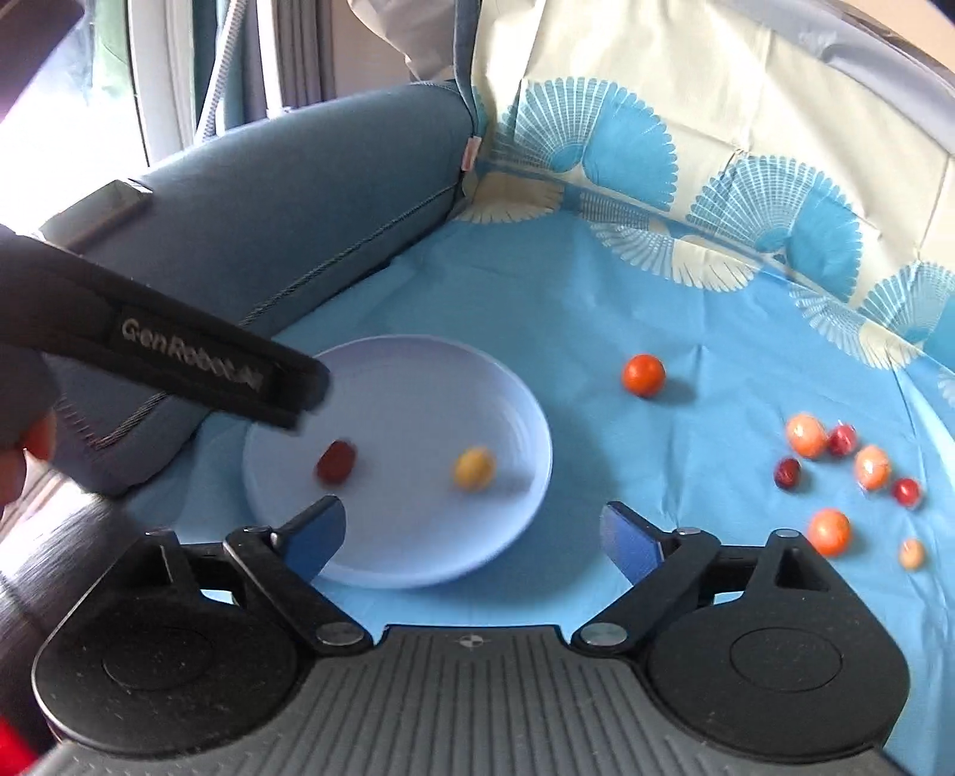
The estimated width of the small yellow fruit near (473, 469) is three centimetres.
The pale lilac plate has a depth from the camera of thirty-three centimetres.
Measured point to point, the dark red date near (336, 461) and the orange fruit near (643, 375) are twenty-five centimetres apart.
Measured in 3D, the distance from the pale lilac plate near (418, 382) to the grey-blue sofa armrest near (299, 197) is twenty centimetres.
